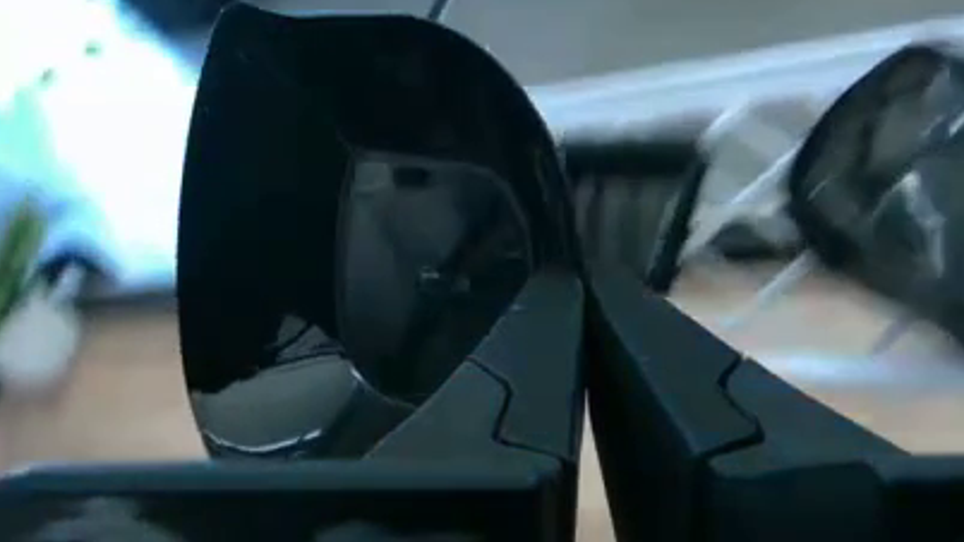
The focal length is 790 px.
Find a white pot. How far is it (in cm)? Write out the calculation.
Pixel: (29, 353)
Endpoints: (7, 387), (64, 301)
Span in the image = sqrt((64 - 7)^2 + (387 - 301)^2) = 103 px
Actual span ≈ 8.1 cm
Depth = focal length * actual span / span in the image = 790 * 8.1 / 103 = 62.1 cm
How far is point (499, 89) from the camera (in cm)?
13.2
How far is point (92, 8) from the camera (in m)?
3.473
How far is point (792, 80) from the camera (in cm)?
29.4
